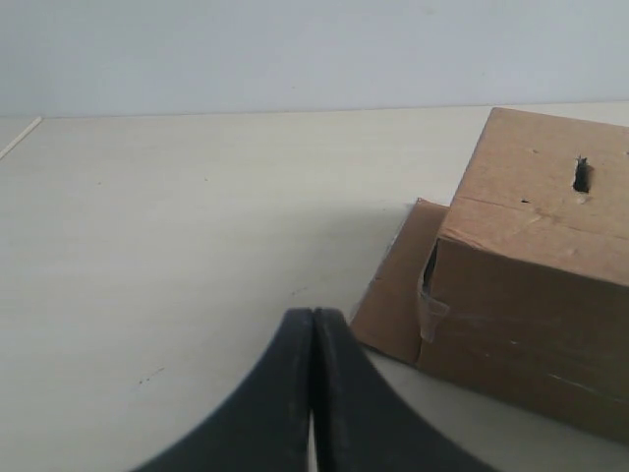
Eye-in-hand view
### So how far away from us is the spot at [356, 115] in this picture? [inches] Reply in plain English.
It's roughly 26 in from the lens.

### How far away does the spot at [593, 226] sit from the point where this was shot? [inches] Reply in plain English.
Somewhere near 11 in.

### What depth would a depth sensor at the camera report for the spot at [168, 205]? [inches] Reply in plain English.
It's 19 in away.

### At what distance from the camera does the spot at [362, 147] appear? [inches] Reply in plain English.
Estimated at 23 in.

